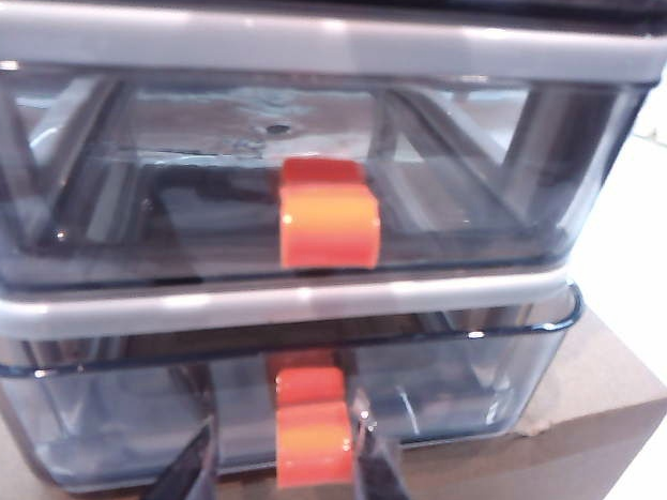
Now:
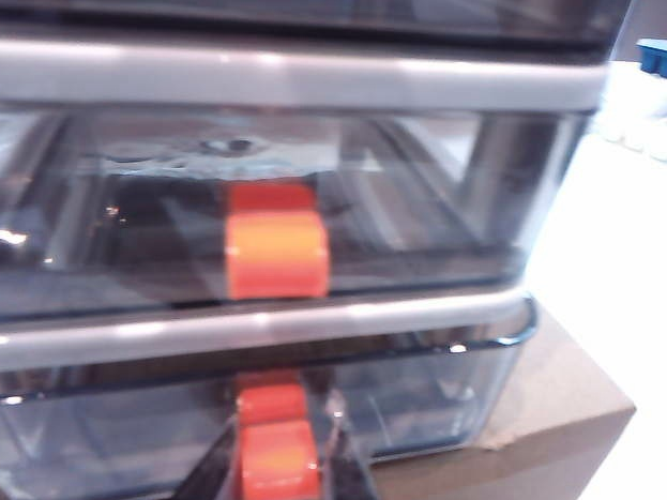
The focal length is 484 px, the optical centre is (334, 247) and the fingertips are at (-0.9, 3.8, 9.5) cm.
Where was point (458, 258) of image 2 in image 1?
[500, 237]
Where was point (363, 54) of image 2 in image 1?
[424, 21]
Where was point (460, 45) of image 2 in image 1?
[520, 13]
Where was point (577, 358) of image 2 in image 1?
[614, 348]
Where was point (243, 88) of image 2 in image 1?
[304, 54]
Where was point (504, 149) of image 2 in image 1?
[554, 123]
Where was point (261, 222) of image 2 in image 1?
[313, 192]
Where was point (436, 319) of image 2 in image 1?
[477, 298]
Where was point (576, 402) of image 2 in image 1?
[613, 391]
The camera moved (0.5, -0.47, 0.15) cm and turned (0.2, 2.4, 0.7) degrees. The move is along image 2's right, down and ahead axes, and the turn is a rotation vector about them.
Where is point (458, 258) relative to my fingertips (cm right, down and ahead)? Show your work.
Match in image 1: (500, 237)
Lens distortion: small
Corrected for the turn = (500, 237) rotated by (-0.2, -2.4, -0.7) degrees = (478, 237)
Shift in y = 237 - 258 = -21 px
Pixels from centre = 237 - 247 = -10 px
Depth = (focal length * move down - pixels from centre * move ahead) / shift = (484 * (-0.47) - (-10) * 0.15) / (-21) = (-227.48 - (-1.5)) / (-21) = -225.98 / (-21) = 10.8 cm
Right of the camera = (x - centre x) * depth / focal length = (458 - 334) * 10.8 / 484 = 2.8 cm
Down from the camera = (y - centre y) * depth / focal length = (258 - 247) * 10.8 / 484 = 0.2 cm
Offset = (right, down, depth) - fingertips = (2.8, 0.2, 10.8) - (-0.9, 3.8, 9.5) = (3.7, -3.6, 1.3) cm
Between the fingers? no
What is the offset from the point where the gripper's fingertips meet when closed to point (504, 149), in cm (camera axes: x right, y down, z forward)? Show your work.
Match in image 1: (554, 123)
Lens distortion: small, but there's too little parallax to triangulate reliably
Depth: about 9.9 cm
Right of the camera = (x - centre x) * depth / focal length = (504 - 334) * 9.9 / 484 = 3.5 cm
Down from the camera = (y - centre y) * depth / focal length = (149 - 247) * 9.9 / 484 = -2.0 cm
Offset = (right, down, depth) - fingertips = (3.5, -2.0, 9.9) - (-0.9, 3.8, 9.5) = (4.4, -5.8, 0.4) cm
Between the fingers? no
